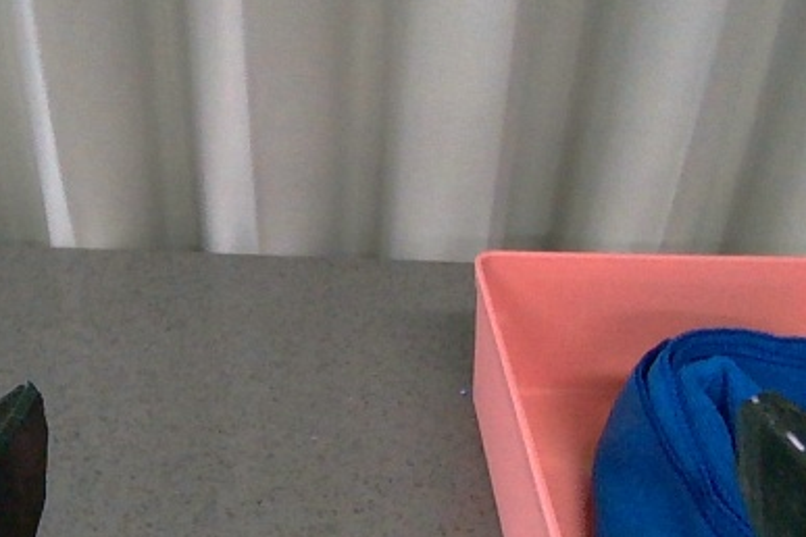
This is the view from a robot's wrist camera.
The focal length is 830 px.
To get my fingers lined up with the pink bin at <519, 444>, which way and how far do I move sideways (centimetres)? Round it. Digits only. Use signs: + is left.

-9

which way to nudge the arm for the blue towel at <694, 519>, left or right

right

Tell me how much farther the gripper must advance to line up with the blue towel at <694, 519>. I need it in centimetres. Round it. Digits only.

19

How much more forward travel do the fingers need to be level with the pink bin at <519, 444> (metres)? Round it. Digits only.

0.21

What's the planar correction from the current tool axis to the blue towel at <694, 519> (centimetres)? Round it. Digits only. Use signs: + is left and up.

[-17, -25]

